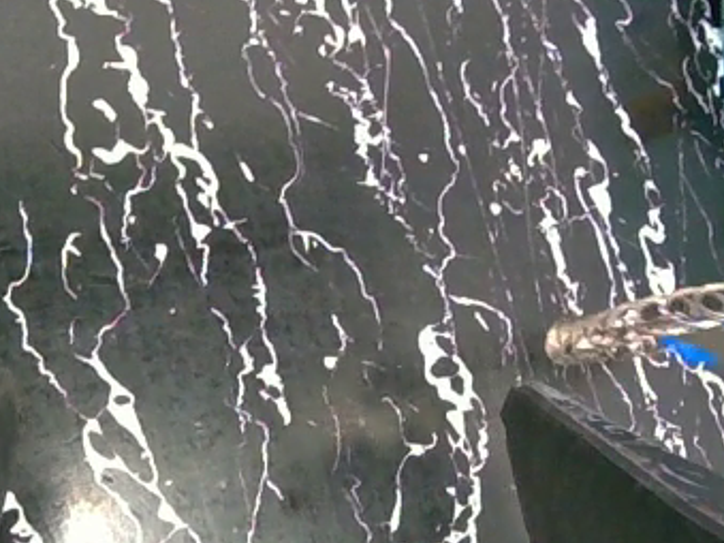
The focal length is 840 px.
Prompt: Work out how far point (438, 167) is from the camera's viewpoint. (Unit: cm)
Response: Approximately 44 centimeters

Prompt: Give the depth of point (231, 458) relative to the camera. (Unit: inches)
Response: Approximately 13 inches

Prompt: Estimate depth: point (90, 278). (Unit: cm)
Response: Approximately 33 centimeters

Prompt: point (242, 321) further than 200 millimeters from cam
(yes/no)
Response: Yes

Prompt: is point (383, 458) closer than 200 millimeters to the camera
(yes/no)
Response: No

